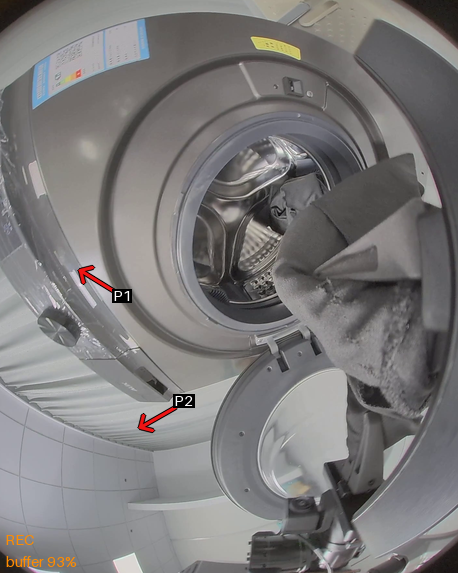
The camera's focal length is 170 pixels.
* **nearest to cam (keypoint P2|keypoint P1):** keypoint P1
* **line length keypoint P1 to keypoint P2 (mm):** 2553
